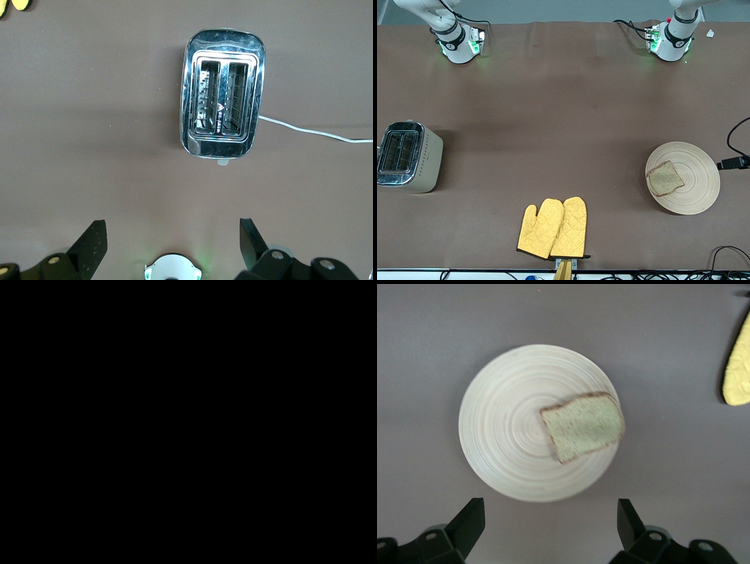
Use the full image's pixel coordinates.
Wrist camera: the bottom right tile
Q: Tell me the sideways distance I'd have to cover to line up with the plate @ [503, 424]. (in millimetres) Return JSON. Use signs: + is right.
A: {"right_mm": -109}
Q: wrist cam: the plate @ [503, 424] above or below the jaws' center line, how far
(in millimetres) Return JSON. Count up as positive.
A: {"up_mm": 43}
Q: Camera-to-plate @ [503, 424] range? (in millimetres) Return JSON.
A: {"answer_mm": 430}
